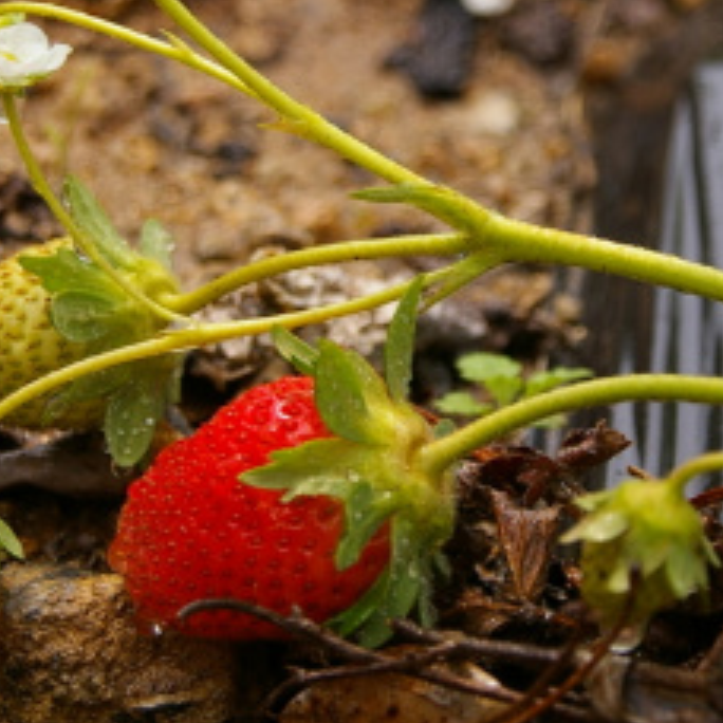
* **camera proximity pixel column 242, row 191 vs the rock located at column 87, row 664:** rock located at column 87, row 664
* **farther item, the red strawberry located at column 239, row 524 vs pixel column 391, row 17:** pixel column 391, row 17
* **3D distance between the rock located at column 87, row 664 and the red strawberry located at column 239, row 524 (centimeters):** 3.3
